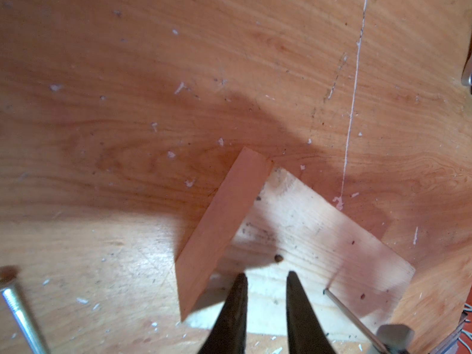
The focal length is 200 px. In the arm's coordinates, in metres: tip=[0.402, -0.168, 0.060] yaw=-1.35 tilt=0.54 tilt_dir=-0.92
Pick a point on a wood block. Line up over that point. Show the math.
Wood block: at (290, 232)
Going straight down, the gripper lands at: (260, 274)
Gap right in the image ≈ 0.018 m
Gap up in the image ≈ 0.016 m
Image right, in the arm's axes = (cos(yaw), sin(yaw)) = (cos(-1.35), sin(-1.35)) = (0.219, -0.976)
Image up, in the arm's axes = (-sin(yaw), cos(yaw)) = (0.976, 0.219)
Move = gap right * image right + gap up * image up = 0.018 * (0.219, -0.976) + 0.016 * (0.976, 0.219) = (0.020, -0.014) m
Target = tip + move = (0.402, -0.168) + (0.020, -0.014) = (0.422, -0.182) m
Length of the move = sqrt(0.020^2 + (-0.014)^2) = 0.024 m
Already lined up (within 0.02 m)? 0.024 >= 0.02, so no
